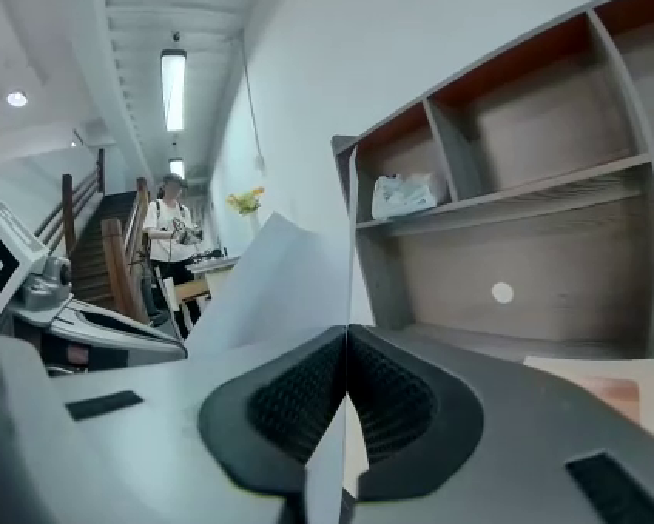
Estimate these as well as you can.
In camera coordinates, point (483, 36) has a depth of 27.0 centimeters.
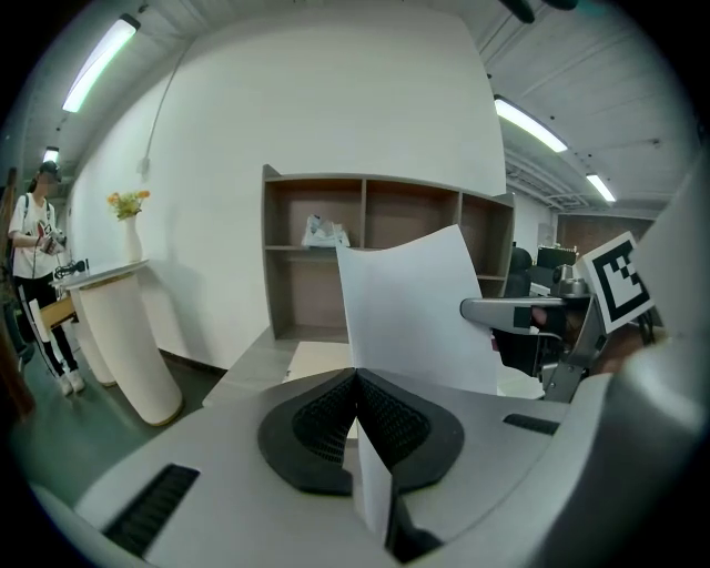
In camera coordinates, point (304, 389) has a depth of 7.6 centimeters.
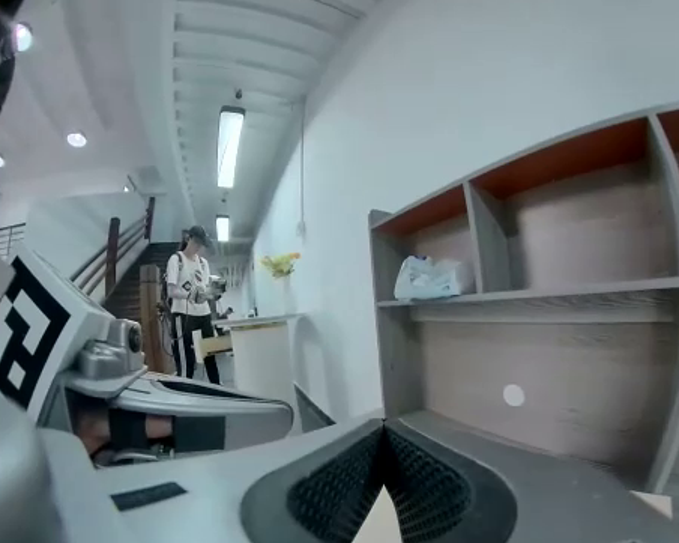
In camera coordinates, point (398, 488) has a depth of 7.0 centimeters.
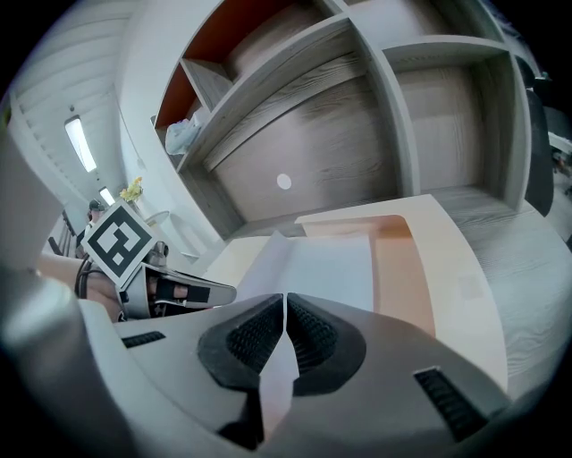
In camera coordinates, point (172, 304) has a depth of 11.6 centimeters.
